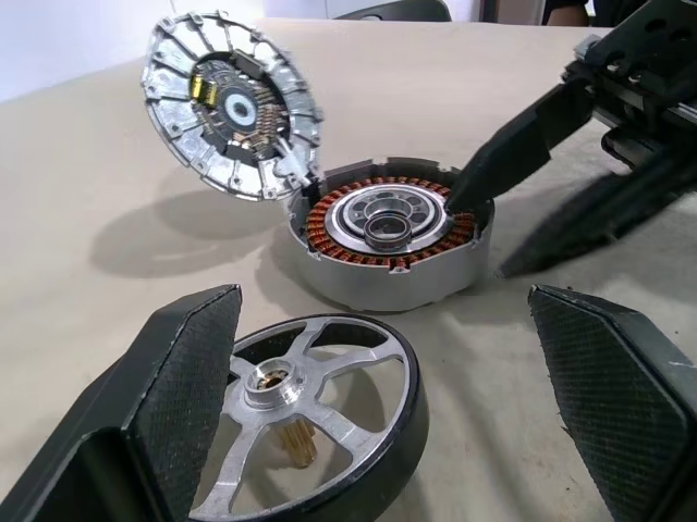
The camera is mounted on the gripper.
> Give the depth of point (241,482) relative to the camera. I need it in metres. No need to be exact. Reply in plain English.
Somewhere near 0.10 meters.
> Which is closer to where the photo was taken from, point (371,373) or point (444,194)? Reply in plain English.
Point (371,373) sits closer.
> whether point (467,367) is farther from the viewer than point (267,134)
no
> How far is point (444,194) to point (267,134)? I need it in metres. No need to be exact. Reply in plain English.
Approximately 0.09 meters.
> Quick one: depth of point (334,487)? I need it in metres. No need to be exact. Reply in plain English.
It's roughly 0.09 meters from the lens.
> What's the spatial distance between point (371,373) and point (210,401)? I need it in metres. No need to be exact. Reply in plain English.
It comes to 0.08 meters.
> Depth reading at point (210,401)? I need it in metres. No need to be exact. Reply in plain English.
Roughly 0.09 meters from the viewpoint.
